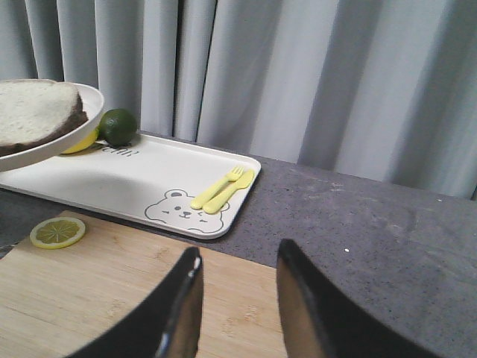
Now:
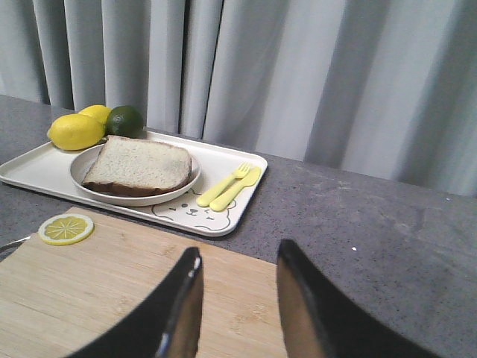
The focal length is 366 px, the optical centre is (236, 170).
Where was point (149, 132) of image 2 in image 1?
[143, 135]
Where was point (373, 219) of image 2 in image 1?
[366, 221]
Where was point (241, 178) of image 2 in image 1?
[234, 181]
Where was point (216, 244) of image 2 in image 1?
[209, 246]
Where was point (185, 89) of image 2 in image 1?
[178, 91]
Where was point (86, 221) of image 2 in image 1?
[78, 224]
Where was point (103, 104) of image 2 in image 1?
hidden
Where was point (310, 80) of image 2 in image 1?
[303, 83]
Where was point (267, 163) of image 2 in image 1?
[261, 166]
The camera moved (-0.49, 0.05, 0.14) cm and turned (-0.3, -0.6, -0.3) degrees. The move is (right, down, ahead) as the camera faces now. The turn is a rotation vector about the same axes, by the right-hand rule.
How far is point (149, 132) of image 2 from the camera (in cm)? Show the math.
Same point in image 1: (143, 135)
Lens distortion: small
With the camera's turn undone = (143, 135) rotated by (0.3, 0.6, 0.3) degrees = (147, 133)
Disparity in x = 147 − 149 = -2 px, too small to triangulate
Depth ≈ 74.6 cm
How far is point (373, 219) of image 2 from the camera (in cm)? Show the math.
Same point in image 1: (366, 221)
Lens distortion: small
With the camera's turn undone = (366, 221) rotated by (0.3, 0.6, 0.3) degrees = (370, 220)
Disparity in x = 370 − 373 = -3 px, too small to triangulate
Depth ≈ 56.6 cm
